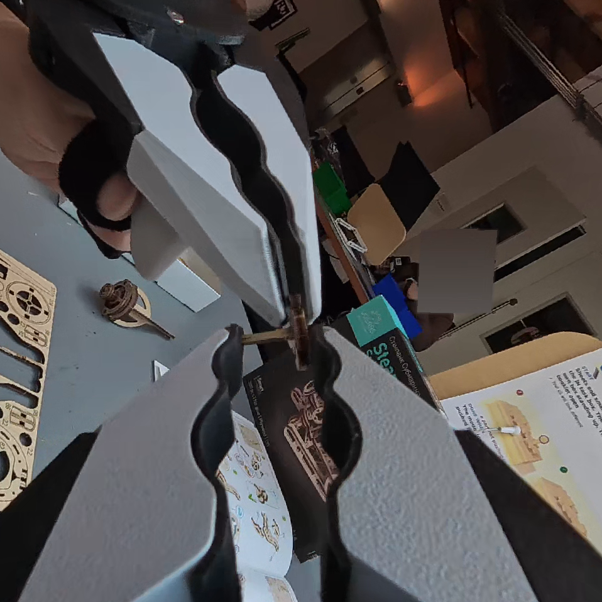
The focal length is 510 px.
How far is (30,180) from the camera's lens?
39.8 centimetres

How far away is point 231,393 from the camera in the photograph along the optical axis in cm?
12.0

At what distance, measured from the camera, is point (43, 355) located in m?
0.296

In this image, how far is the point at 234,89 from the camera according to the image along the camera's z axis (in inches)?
7.25

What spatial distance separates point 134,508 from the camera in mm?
74

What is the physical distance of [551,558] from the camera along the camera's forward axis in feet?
0.220

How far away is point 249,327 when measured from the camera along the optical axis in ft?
2.126

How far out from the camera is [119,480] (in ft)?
0.261
